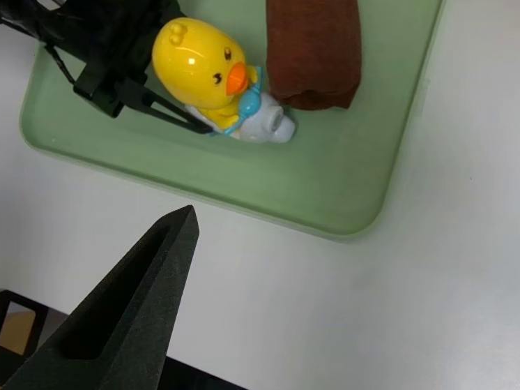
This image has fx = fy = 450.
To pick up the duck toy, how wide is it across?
2.1 inches
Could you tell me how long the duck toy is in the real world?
4.7 inches
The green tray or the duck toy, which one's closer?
the duck toy
